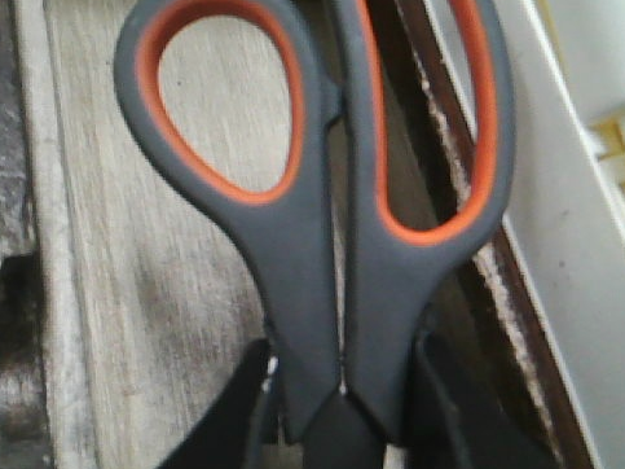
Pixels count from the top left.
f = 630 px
To be level with the scissors @ <320, 176>, the gripper must still advance 0.8 cm.
Depth aside, aligning with the scissors @ <320, 176> needs a move of 0.3 cm left and 3.8 cm up.
